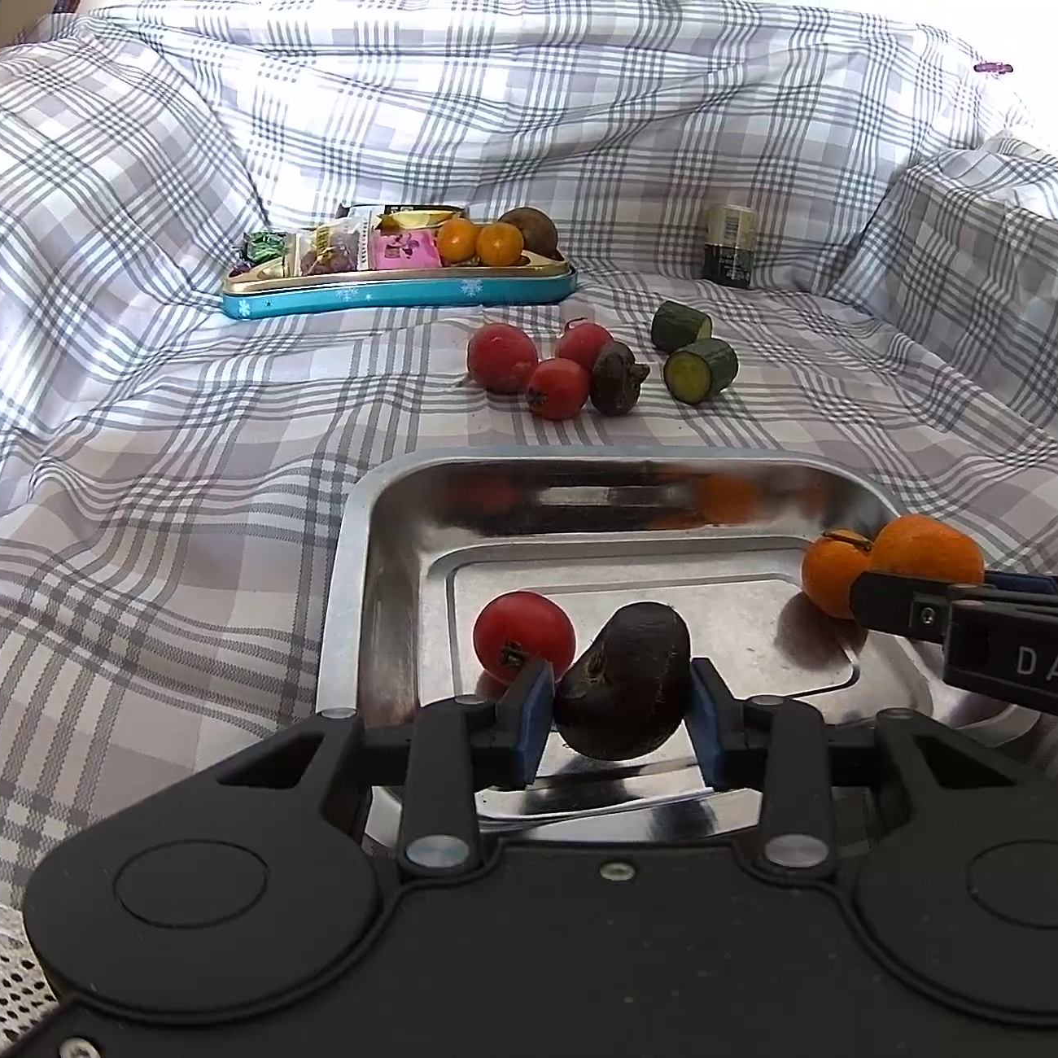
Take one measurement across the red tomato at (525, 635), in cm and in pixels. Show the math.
Physical size ≈ 3.3 cm
Endpoints: (472, 643), (573, 628)
Size in the image = √((573 - 472)² + (643 - 628)²) = 102 px
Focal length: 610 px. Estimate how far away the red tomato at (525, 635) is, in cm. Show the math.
Distance = focal length × physical size / size in the image = 610 × 3.3 / 102 = 19.7 cm
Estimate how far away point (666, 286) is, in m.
0.54
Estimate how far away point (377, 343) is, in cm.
33.5
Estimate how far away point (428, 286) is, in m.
0.42
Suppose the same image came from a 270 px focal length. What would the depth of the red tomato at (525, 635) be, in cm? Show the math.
Distance = focal length × physical size / size in the image = 270 × 3.3 / 102 = 8.7 cm
